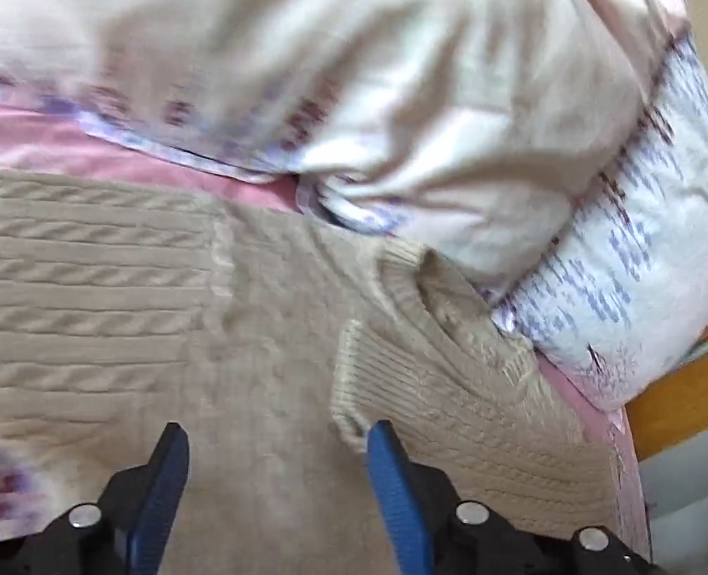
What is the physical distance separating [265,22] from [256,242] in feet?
0.38

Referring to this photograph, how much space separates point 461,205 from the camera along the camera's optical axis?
0.26 m

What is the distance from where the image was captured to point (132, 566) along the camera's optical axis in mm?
57

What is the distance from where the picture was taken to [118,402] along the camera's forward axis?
0.441 feet

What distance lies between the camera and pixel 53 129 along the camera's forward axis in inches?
7.26

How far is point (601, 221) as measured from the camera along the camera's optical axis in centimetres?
34.9

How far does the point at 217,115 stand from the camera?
0.20 metres

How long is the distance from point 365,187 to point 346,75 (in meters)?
0.07

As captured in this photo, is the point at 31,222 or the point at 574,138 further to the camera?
the point at 574,138

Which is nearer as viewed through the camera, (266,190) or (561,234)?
(266,190)

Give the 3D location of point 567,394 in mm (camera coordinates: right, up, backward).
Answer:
(260, -119, -459)

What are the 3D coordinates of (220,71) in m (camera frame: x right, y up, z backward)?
(-0.057, 0.101, -0.173)

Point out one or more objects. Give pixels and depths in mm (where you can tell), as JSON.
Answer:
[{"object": "beige cable-knit sweater", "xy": [16, 306]}, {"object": "ribbed cuff", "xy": [373, 375], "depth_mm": 234}]

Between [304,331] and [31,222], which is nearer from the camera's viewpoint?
[31,222]

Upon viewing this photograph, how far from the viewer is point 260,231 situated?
0.757ft

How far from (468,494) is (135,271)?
0.23 meters

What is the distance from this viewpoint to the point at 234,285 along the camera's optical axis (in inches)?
7.89

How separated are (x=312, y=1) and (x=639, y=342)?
1.508ft
